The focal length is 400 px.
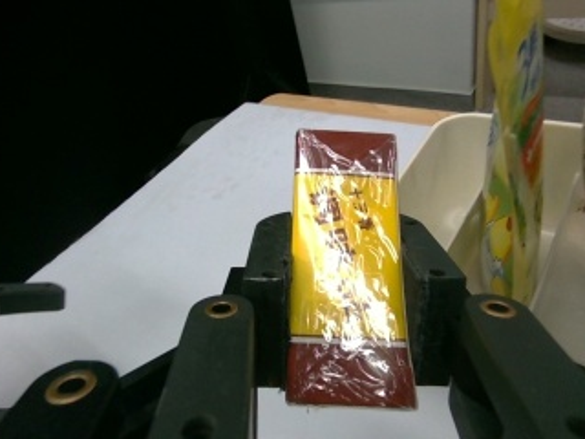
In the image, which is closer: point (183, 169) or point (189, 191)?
point (189, 191)

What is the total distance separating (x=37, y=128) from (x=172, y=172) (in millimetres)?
919

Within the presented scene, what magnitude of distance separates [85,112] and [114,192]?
1.013 ft

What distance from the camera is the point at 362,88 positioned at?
5.334ft

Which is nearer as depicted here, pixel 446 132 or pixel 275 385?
pixel 275 385

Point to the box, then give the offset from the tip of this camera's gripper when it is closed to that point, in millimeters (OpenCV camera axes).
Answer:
(348,266), offset (1, 4, -23)

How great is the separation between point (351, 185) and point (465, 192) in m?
0.25

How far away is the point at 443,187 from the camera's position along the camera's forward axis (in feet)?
0.99

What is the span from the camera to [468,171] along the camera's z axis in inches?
11.69

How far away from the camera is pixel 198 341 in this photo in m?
0.06

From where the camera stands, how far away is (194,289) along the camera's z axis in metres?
0.36

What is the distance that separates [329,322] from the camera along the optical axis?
0.278ft

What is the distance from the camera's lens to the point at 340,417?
245 millimetres

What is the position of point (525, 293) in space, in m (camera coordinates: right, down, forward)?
(0.124, 0.040, 0.208)

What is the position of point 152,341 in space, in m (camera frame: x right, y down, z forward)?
(-0.114, 0.100, 0.327)

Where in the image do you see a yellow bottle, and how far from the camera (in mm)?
[510, 138], 169 mm

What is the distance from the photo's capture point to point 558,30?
1496 mm

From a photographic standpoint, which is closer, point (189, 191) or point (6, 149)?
point (189, 191)

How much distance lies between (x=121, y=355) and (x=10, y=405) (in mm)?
95
